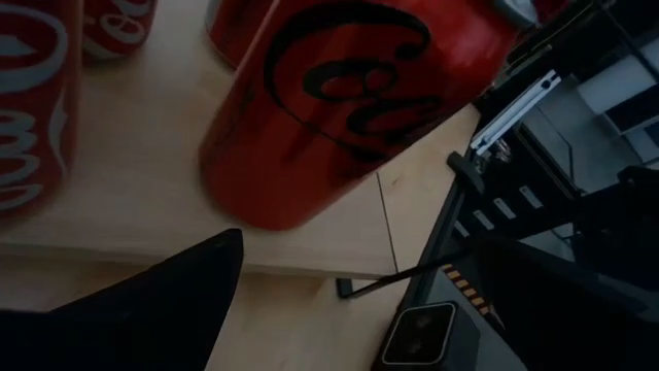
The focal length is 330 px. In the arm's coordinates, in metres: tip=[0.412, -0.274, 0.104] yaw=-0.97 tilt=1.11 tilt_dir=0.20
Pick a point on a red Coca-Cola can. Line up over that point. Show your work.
Red Coca-Cola can: at (117, 19)
Spot straight below the gripper: (277, 290)
Gap right in the image ≈ -0.095 m
Gap up in the image ≈ 0.086 m
Image right, in the arm's axes = (cos(yaw), sin(yaw)) = (cos(-0.97), sin(-0.97)) = (0.565, -0.825)
Image up, in the arm's axes = (-sin(yaw), cos(yaw)) = (0.825, 0.565)
Move = gap right × image right + gap up × image up = -0.095 × (0.565, -0.825) + 0.086 × (0.825, 0.565) = (0.017, 0.127) m
Goal = tip + move = (0.412, -0.274) + (0.017, 0.127) = (0.429, -0.147) m
Distance to move = √(0.017² + 0.127²) = 0.128 m
Lined up already (within 0.02 m)? 0.128 ≥ 0.02, so no
